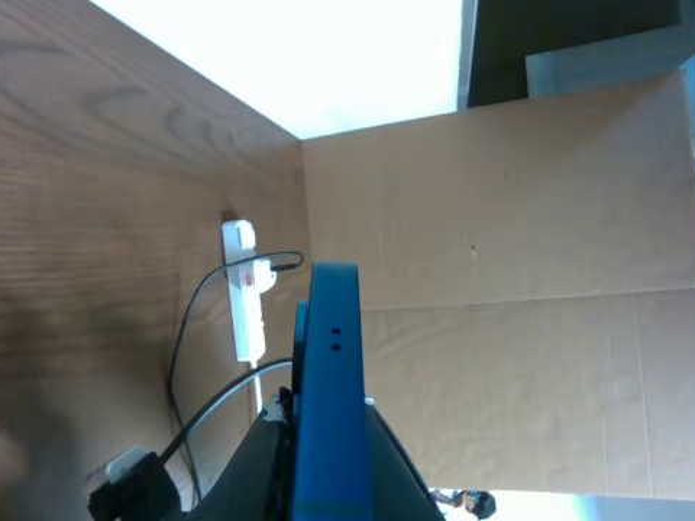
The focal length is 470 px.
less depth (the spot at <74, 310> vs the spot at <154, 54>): spot at <74, 310>
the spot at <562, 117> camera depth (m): 0.943
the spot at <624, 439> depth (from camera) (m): 0.942
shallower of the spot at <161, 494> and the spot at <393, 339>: spot at <161, 494>
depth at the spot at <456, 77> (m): 0.815
